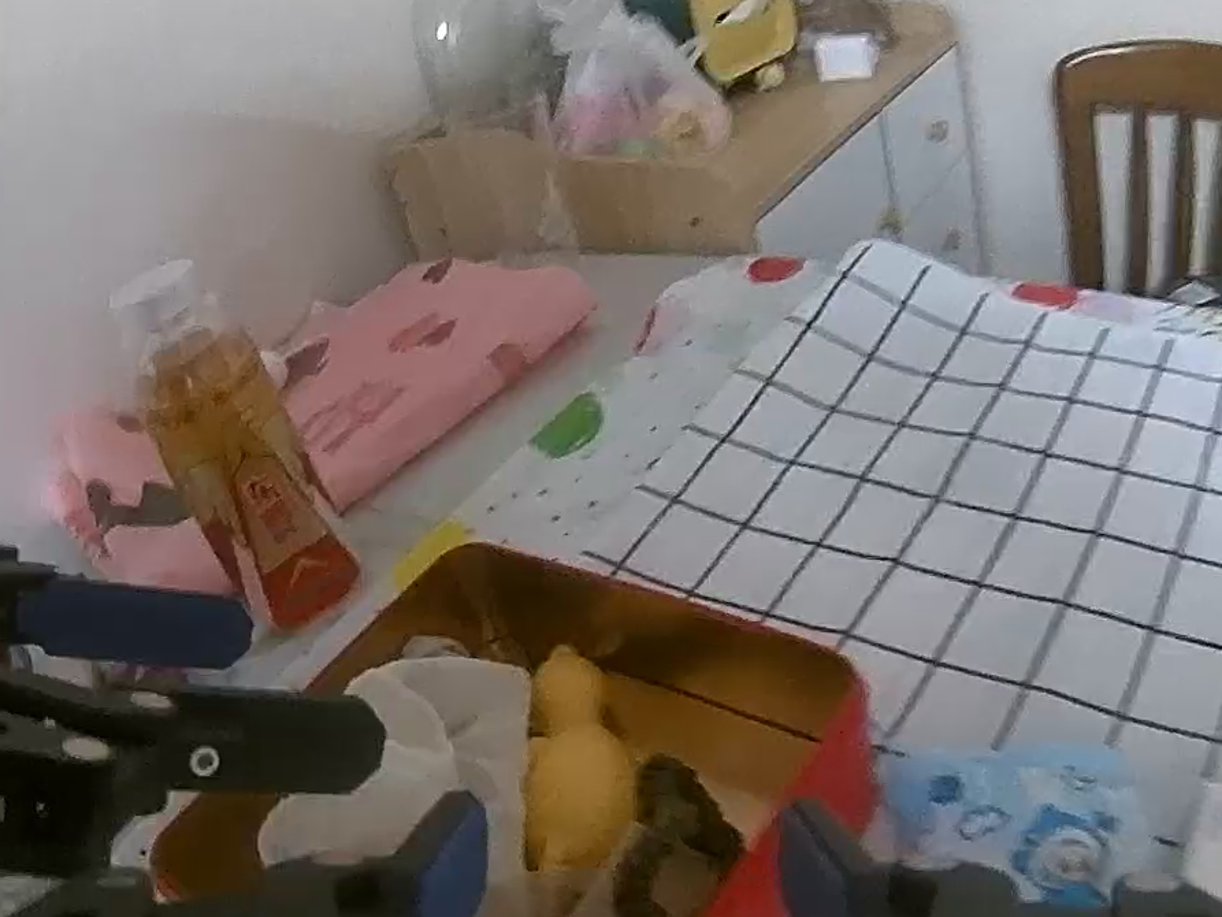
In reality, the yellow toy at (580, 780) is 3 cm wide.
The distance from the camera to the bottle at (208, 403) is 43 cm.
